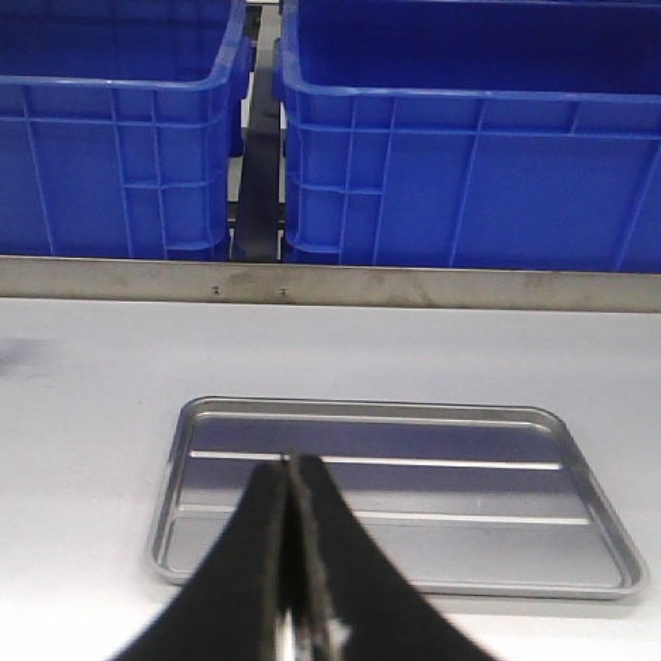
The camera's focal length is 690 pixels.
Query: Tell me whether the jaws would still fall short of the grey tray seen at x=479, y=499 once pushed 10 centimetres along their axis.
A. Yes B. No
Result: A
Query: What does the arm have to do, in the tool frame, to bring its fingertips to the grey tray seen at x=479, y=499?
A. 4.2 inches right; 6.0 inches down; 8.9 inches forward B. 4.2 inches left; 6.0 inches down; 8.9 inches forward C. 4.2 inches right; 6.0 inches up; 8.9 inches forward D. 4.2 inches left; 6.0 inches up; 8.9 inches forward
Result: A
